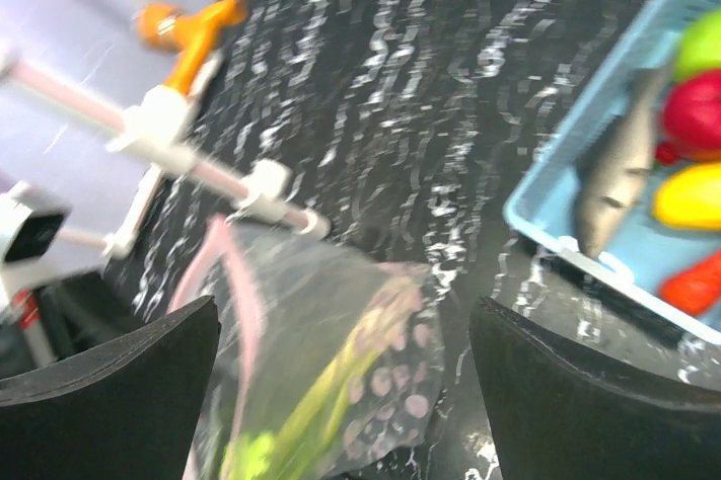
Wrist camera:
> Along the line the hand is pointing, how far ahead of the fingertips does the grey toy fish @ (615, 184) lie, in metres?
0.235 metres.
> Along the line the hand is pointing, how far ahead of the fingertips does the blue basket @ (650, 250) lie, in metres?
0.193 metres.
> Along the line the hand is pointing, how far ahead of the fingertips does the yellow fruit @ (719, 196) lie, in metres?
0.192 metres.
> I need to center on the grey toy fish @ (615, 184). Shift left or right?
Right.
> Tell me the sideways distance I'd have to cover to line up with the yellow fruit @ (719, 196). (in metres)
Right 0.328 metres.
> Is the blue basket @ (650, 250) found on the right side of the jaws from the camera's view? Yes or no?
Yes.
